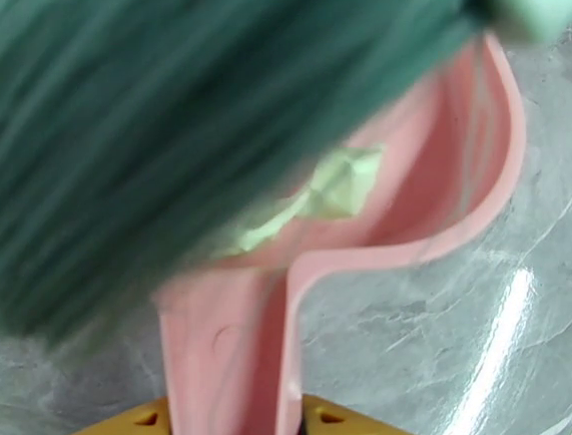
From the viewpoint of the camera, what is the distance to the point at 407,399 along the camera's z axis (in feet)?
0.54

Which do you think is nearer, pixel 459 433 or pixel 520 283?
pixel 459 433

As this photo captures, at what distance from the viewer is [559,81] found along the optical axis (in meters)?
0.22

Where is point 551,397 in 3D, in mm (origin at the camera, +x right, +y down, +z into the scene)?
(134, 89, 159)

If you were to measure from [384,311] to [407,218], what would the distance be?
79 millimetres

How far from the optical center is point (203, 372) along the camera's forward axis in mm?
73

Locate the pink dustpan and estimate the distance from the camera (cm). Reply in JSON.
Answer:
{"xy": [479, 161], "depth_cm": 9.5}

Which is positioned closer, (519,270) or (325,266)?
(325,266)

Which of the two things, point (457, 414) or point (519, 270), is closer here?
point (457, 414)

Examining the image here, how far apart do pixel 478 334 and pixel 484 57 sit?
12.9cm

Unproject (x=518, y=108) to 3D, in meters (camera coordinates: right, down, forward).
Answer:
(0.053, -0.024, 0.081)

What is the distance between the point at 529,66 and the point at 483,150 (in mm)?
185

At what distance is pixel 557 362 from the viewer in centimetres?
16.5

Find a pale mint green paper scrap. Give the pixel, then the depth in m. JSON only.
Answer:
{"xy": [339, 186], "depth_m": 0.120}

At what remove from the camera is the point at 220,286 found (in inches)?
3.04

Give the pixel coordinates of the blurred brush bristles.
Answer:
[143, 81]

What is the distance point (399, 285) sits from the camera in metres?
0.18

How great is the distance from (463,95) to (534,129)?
13.9 cm

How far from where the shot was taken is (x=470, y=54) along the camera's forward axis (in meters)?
0.10

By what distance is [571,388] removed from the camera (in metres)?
0.16
